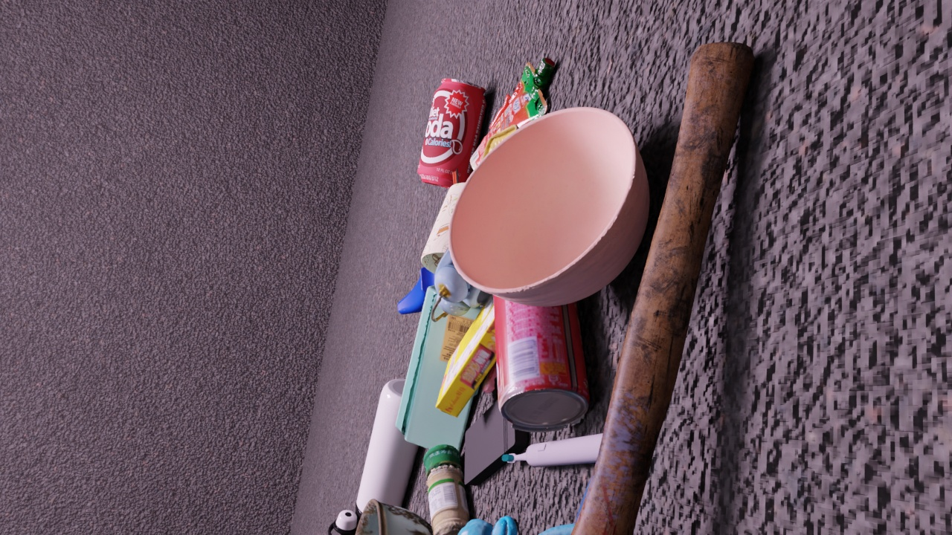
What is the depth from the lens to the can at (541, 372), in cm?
52.6
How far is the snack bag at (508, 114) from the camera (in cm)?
75.6
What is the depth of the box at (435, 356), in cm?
75.9
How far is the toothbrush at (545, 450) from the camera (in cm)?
51.5
